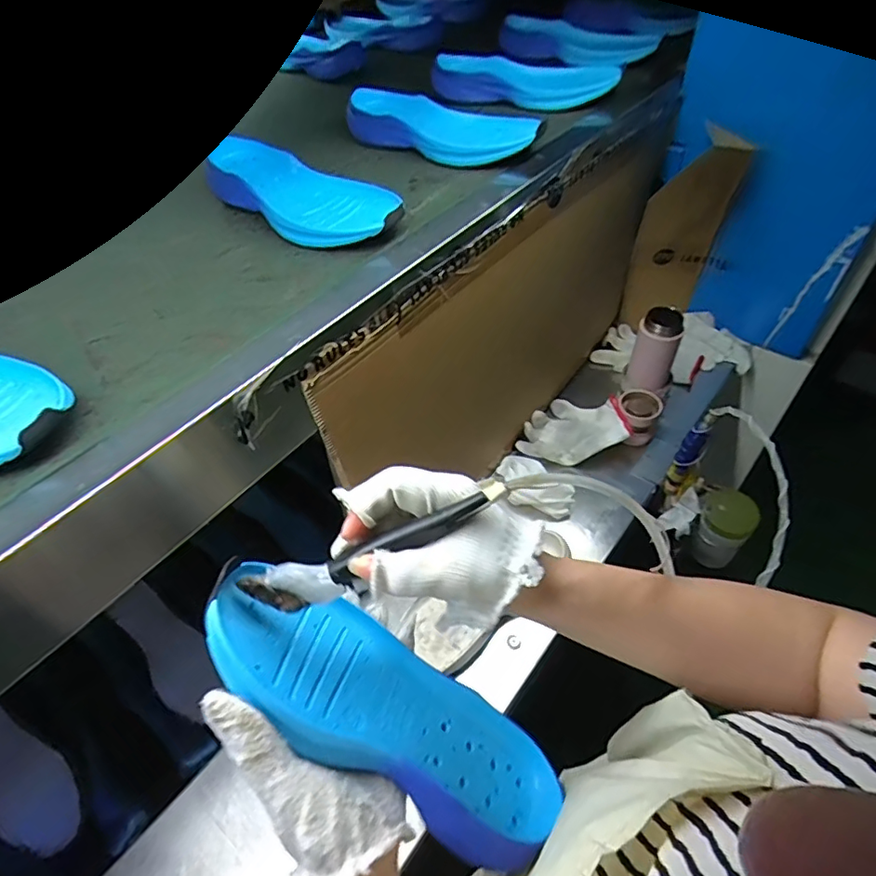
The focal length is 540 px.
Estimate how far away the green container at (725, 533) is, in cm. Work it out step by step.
Endpoints: (722, 488), (722, 568)
Real size ≈ 12.9 cm
Size in the image = 568 − 488 = 80 px
Distance = focal length × real size / size in the image = 540 × 12.9 / 80 = 87.1 cm
